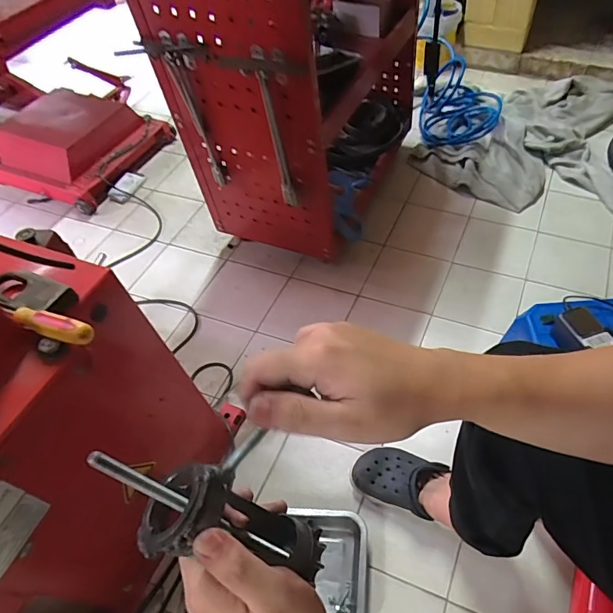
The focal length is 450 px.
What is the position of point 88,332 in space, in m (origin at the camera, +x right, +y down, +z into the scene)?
(-0.212, 0.028, 0.467)

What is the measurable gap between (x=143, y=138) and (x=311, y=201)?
3.131 ft

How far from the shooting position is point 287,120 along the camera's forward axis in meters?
0.945

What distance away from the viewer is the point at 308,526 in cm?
29.7

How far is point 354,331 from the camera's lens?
27.2 cm

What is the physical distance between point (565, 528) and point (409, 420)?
0.912 feet

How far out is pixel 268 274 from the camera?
131.3cm

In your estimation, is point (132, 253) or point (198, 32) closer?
point (198, 32)

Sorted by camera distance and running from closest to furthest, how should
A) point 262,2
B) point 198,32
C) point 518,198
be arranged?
point 262,2, point 198,32, point 518,198

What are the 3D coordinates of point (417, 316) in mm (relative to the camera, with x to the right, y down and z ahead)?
(292, 27, 1141)

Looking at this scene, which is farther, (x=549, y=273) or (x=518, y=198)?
(x=518, y=198)

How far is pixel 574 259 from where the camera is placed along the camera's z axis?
1.198 m

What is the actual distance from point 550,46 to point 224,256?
1685 mm

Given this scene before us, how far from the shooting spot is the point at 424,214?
1.404 metres

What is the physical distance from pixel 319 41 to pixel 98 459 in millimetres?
1221

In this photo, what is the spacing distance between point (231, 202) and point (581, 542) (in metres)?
1.080

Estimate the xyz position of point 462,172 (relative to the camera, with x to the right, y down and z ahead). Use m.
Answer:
(0.524, -0.441, 1.484)

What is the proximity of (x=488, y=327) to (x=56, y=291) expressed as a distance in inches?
35.95

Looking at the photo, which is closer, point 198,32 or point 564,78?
point 198,32

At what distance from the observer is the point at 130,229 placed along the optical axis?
1.531 meters

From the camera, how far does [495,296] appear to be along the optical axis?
1151 millimetres

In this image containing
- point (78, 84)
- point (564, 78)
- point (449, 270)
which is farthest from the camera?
point (78, 84)

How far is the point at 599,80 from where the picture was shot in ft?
5.742
